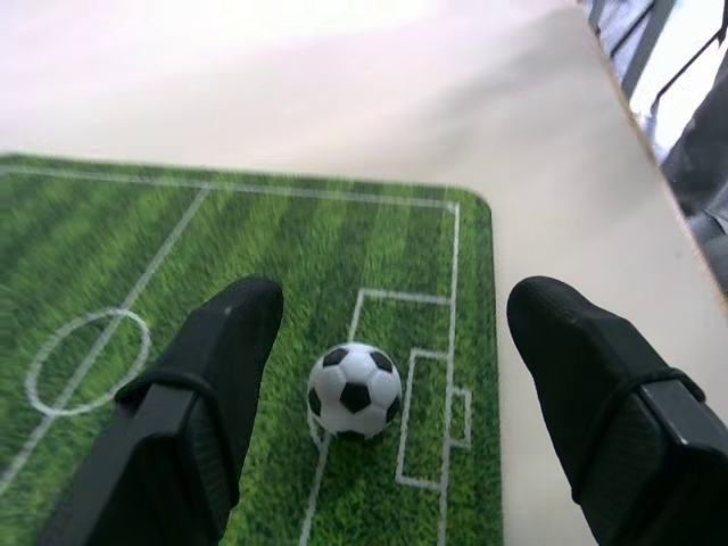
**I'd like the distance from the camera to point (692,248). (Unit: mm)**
Point (692,248) sits about 157 mm away.

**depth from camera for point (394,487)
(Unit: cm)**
Depth: 10.8 cm.

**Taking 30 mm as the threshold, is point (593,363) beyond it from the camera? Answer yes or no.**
Yes.

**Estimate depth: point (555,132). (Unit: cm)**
21.6 cm.

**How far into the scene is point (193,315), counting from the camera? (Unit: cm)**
Approximately 8.0 cm.

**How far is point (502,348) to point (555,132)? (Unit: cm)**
Somewhere around 13.4 cm.

